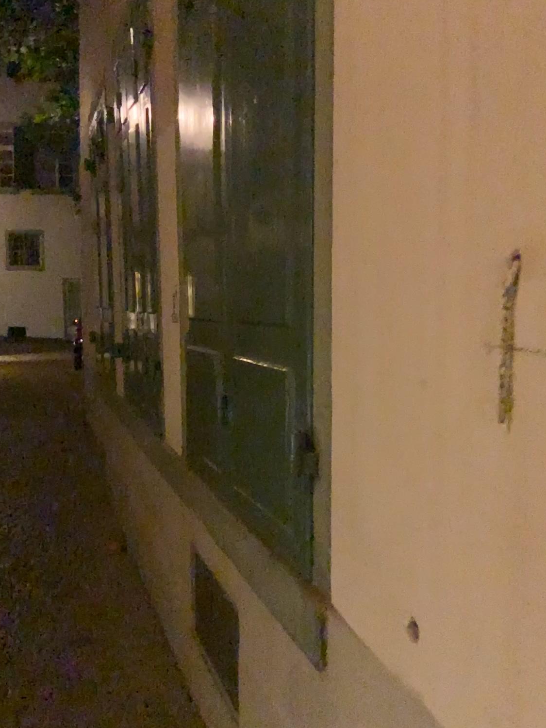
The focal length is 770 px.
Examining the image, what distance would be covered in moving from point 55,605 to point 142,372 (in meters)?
1.38

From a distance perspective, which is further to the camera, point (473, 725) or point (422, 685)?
point (422, 685)

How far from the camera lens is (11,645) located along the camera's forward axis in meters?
3.37

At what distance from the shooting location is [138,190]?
14.5 feet

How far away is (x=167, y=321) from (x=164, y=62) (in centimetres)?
97

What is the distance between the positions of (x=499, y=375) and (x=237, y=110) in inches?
55.9

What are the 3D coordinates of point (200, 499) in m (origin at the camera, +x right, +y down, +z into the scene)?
(-0.26, 0.48, 2.75)

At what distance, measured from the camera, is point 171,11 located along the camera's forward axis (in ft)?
9.78

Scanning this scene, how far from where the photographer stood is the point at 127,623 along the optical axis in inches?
140

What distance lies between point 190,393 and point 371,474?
5.30ft

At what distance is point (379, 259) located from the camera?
4.35 feet

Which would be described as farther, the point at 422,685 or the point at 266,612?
the point at 266,612

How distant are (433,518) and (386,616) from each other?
276 mm

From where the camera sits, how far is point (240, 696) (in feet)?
7.53

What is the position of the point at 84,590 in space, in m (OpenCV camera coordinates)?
(-0.97, 1.16, 3.98)

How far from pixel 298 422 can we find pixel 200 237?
115 centimetres

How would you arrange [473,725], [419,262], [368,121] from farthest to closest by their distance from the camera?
1. [368,121]
2. [419,262]
3. [473,725]

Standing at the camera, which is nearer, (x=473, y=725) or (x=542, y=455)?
(x=542, y=455)

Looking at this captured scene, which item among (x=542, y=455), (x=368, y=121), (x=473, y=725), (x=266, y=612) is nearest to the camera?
(x=542, y=455)

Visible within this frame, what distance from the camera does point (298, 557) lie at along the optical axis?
1.78 m

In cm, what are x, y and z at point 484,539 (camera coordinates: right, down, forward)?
(28, 23, 101)

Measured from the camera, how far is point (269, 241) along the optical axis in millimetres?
1942

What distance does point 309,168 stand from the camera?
5.49ft
